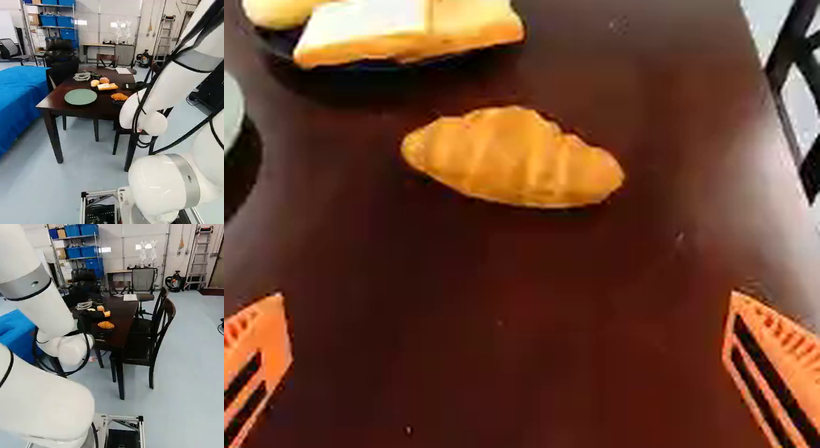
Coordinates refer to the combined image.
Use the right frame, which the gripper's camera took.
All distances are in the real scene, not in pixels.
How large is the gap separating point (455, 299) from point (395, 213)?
7.7 centimetres

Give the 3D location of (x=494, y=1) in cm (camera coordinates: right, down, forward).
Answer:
(-2.4, -20.4, 49.7)

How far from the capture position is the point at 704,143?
396mm

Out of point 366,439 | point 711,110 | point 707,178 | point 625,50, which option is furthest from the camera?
point 625,50

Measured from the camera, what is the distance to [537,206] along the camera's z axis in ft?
1.130

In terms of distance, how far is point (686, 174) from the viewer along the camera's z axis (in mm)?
371

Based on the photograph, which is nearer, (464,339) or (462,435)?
(462,435)

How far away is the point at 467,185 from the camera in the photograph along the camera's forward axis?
0.344m

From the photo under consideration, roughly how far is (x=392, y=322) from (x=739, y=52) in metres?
0.396

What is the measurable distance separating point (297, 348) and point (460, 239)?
0.105m

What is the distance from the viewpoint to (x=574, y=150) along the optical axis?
1.105 feet

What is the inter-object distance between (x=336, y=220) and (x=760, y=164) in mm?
281

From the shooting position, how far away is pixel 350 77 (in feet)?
1.483

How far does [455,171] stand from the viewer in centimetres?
34.1

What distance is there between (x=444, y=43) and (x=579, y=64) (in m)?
0.119

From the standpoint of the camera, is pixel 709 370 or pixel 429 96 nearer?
pixel 709 370

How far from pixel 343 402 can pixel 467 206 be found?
5.43 inches

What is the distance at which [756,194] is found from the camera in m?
0.357

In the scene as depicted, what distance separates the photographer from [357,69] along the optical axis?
0.436 meters

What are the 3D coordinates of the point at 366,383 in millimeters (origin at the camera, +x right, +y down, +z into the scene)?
(-71, 73, 257)

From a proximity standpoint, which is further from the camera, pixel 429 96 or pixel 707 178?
pixel 429 96

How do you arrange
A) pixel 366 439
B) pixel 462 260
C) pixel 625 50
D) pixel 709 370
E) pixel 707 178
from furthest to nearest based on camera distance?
pixel 625 50 > pixel 707 178 > pixel 462 260 > pixel 709 370 > pixel 366 439

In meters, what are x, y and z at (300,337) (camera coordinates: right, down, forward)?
(-0.110, 0.056, 0.274)
